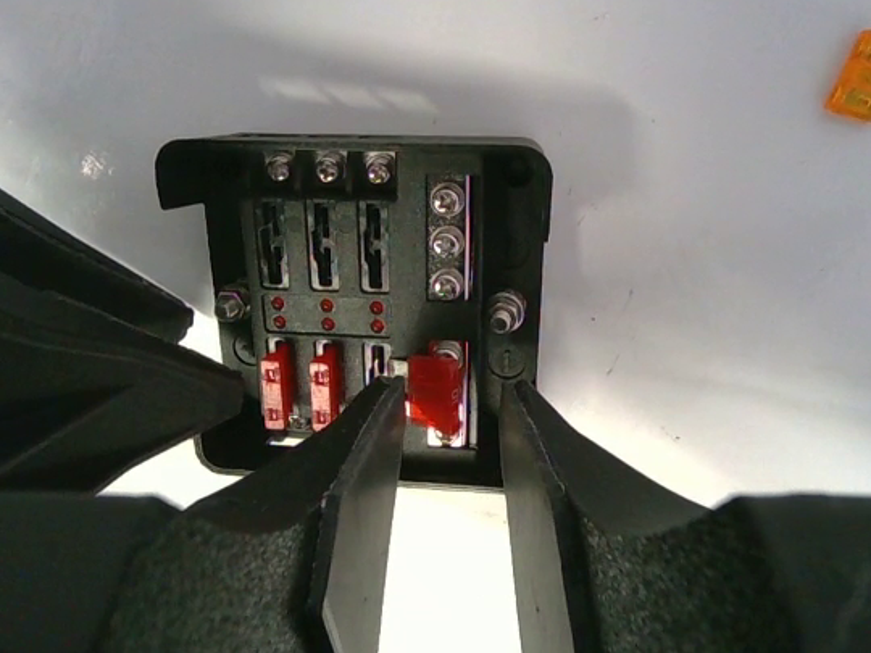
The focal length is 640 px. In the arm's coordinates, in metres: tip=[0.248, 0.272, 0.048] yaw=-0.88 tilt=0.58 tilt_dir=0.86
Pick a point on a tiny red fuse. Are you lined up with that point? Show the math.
Tiny red fuse: at (434, 376)
Going straight down, the gripper lands at: (443, 380)
Error right in the picture ≈ -0.003 m
Error up in the picture ≈ 0.001 m
Picture right, in the arm's axes = (cos(yaw), sin(yaw)) = (cos(-0.88), sin(-0.88)) = (0.637, -0.771)
Picture up, in the arm's axes = (-sin(yaw), cos(yaw)) = (0.771, 0.637)
Move = error right × picture right + error up × picture up = -0.003 × (0.637, -0.771) + 0.001 × (0.771, 0.637) = (-0.001, 0.003) m
New position = tip + move = (0.248, 0.272) + (-0.001, 0.003) = (0.247, 0.275) m
Distance to move = √((-0.001)² + 0.003²) = 0.003 m
Lined up (within 0.02 m)? 0.003 < 0.02, so yes
